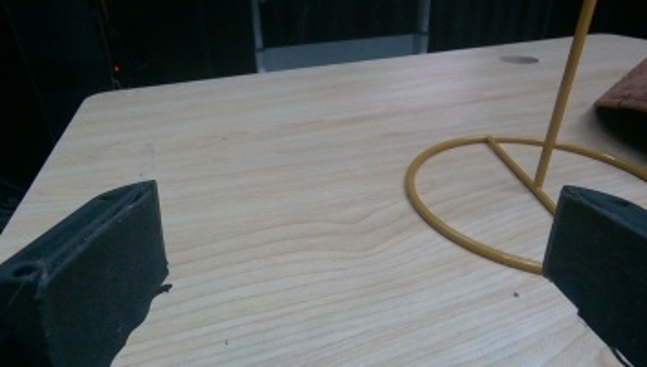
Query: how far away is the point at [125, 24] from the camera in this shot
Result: Estimated at 170.3 centimetres.
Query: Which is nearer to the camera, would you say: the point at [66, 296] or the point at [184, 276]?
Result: The nearer one is the point at [66, 296].
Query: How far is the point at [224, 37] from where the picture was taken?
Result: That's 160.1 centimetres.
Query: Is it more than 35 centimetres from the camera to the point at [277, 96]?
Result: Yes.
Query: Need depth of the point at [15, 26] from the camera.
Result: That's 110.8 centimetres.
